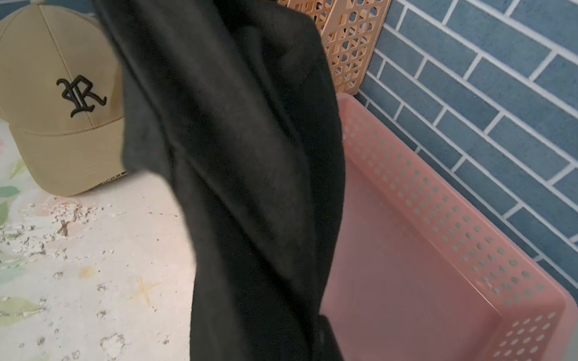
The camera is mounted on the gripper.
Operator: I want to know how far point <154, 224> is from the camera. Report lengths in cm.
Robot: Around 35.7 centimeters.
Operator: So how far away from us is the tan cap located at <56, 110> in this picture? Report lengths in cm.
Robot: The camera is 35.6 centimeters from the tan cap located at <56, 110>.
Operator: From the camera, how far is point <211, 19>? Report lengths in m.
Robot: 0.067 meters, roughly.
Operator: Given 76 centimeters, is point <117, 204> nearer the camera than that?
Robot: Yes.
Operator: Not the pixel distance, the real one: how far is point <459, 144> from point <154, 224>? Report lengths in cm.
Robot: Estimated: 44.9 centimeters.
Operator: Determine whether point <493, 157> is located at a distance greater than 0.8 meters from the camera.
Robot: No.
